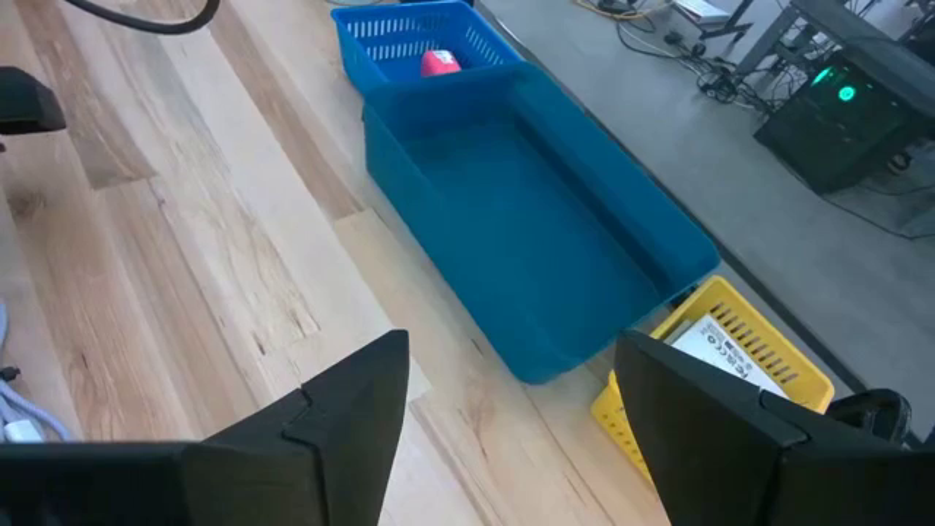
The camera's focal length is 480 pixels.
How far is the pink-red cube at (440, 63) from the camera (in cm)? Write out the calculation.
Actual span ≈ 3.5 cm
Endpoints: (421, 63), (458, 63)
Span in pixels = 458 - 421 = 37 px
Distance from the camera = focal length · actual span / span in pixels = 480 · 3.5 / 37 = 45.4 cm
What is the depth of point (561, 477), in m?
0.302
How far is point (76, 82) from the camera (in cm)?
36.7
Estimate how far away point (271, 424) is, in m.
0.063
